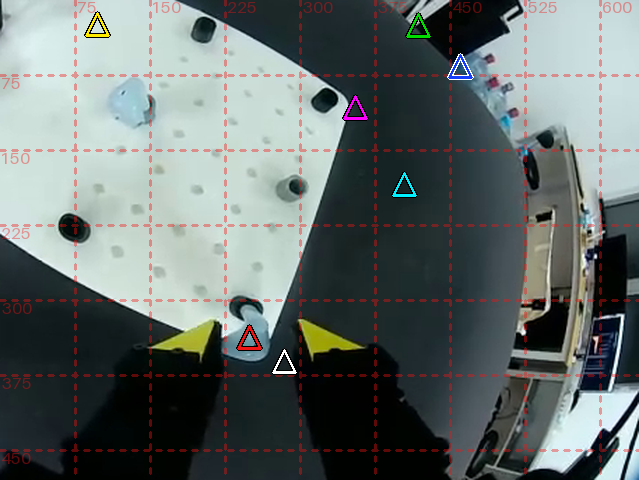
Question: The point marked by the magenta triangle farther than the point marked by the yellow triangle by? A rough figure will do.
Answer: about 10 cm

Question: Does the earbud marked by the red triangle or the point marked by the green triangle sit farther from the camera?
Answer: the point marked by the green triangle

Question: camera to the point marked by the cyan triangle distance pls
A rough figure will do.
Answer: about 21 cm

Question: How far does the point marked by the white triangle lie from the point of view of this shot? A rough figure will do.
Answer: about 15 cm

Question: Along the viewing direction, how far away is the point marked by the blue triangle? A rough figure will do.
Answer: about 137 cm

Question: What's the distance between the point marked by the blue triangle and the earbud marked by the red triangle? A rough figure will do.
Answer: about 185 cm

